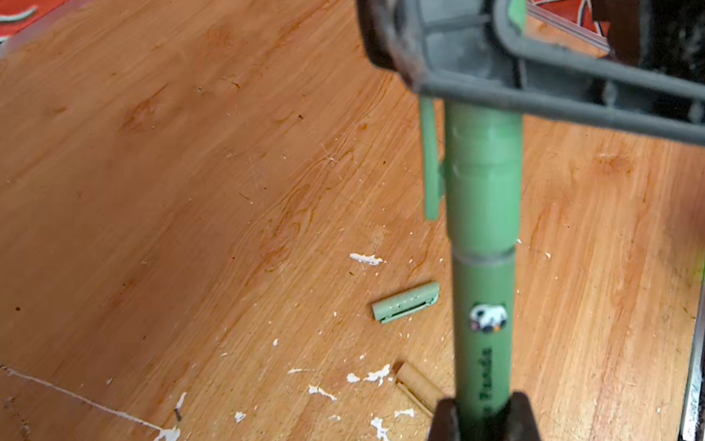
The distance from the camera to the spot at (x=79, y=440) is 38.6 centimetres.
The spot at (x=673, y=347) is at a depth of 36.2 centimetres.
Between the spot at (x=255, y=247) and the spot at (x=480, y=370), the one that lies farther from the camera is the spot at (x=255, y=247).
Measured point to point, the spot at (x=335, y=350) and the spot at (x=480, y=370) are 31.5 centimetres apart.
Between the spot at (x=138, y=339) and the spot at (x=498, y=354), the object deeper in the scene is the spot at (x=138, y=339).
